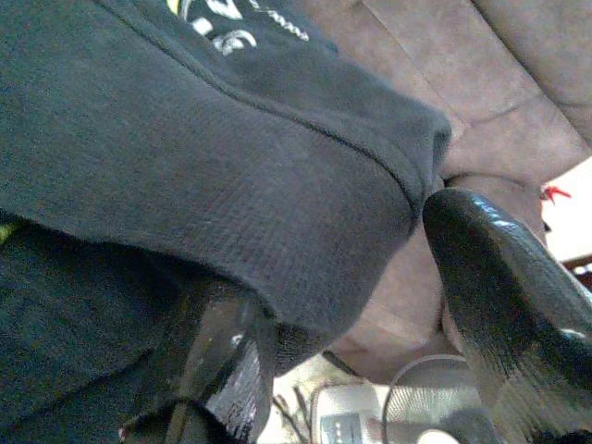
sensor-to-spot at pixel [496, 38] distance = 84.1 centimeters
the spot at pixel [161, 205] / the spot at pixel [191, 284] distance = 1.7 centimeters
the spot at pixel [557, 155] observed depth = 93.7 centimeters
